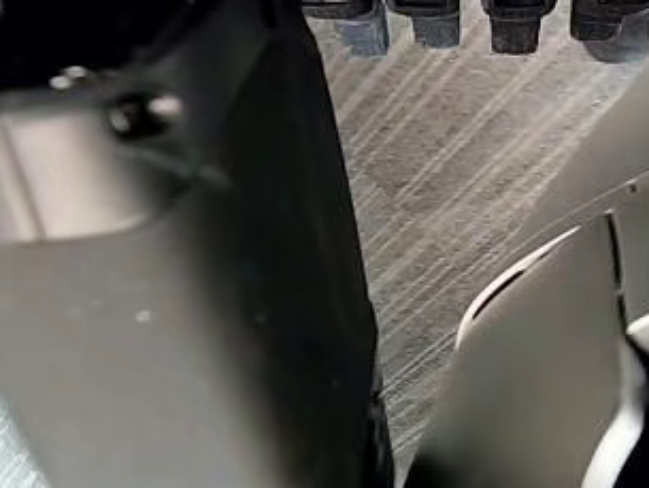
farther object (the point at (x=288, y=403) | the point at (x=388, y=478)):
the point at (x=388, y=478)
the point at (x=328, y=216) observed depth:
6.8 cm
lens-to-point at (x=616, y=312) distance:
8.4 cm
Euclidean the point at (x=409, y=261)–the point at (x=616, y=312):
74.5 cm
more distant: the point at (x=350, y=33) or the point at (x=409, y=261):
the point at (x=409, y=261)
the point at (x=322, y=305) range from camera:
6.5 cm
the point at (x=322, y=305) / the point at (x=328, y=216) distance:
0.9 cm
